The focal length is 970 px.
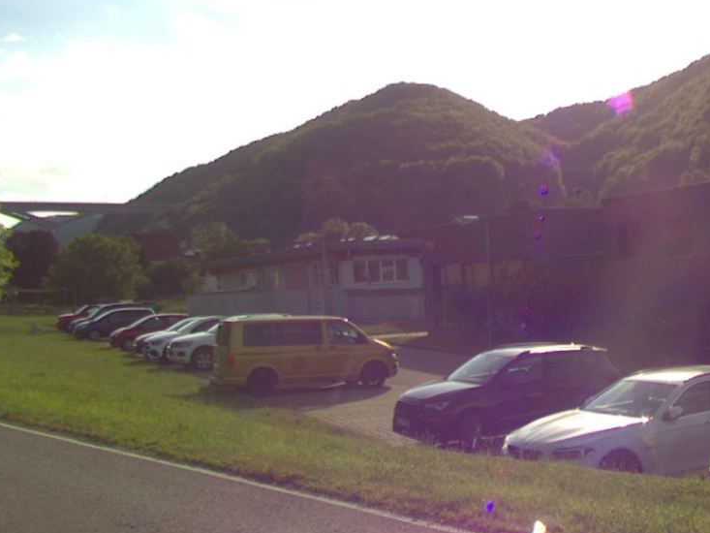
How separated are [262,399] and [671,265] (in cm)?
1328

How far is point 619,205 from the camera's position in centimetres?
3156

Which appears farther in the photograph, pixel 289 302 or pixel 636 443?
pixel 289 302

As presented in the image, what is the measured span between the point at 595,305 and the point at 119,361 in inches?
709

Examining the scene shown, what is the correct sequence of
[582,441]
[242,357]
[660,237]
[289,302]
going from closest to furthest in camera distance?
1. [582,441]
2. [242,357]
3. [660,237]
4. [289,302]

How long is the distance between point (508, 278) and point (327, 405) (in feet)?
40.6

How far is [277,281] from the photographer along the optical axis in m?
75.4

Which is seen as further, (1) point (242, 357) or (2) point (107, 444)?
(1) point (242, 357)

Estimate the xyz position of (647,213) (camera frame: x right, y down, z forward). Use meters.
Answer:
(9.47, -1.65, 30.16)

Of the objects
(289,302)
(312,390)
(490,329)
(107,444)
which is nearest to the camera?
(107,444)

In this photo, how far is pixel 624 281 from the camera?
31524 mm

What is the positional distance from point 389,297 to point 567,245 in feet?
73.5

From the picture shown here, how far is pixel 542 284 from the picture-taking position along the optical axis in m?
33.0

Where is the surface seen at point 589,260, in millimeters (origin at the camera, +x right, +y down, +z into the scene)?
(8283, -211, 33128)

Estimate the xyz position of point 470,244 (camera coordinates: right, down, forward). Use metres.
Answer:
(5.09, -0.93, 41.55)

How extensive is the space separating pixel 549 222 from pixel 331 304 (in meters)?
30.2

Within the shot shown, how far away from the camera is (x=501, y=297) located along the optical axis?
33.7 metres

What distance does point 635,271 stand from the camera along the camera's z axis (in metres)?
30.7

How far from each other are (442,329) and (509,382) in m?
28.7

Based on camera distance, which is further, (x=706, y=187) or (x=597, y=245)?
(x=597, y=245)

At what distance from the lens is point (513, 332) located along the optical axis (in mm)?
34351

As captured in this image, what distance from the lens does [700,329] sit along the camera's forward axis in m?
28.2

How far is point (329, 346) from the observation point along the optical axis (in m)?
25.6
